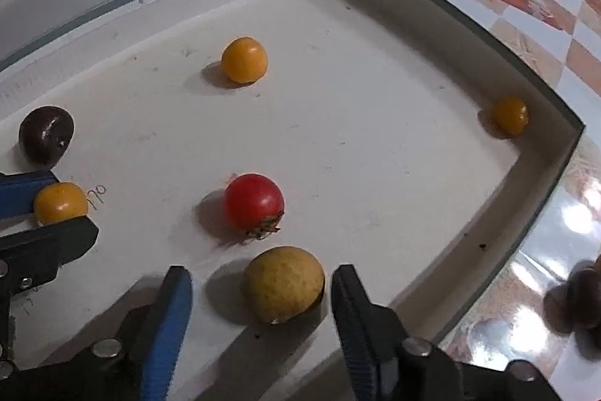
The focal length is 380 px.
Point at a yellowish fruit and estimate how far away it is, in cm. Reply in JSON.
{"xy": [284, 283], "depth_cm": 10.8}
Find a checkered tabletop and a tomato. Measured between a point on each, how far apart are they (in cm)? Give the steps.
Checkered tabletop: at (544, 230), depth: about 14.9 cm
Tomato: at (254, 202), depth: about 12.9 cm
Offset across the image: about 14.7 cm
Depth offset = 14.9 - 12.9 = 2.0 cm
Distance = sqrt(offset across the image^2 + depth offset^2) = sqrt(14.7^2 + 2.0^2) = 14.8 cm
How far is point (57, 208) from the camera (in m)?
0.127
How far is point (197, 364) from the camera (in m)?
0.120
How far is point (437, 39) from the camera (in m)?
0.196
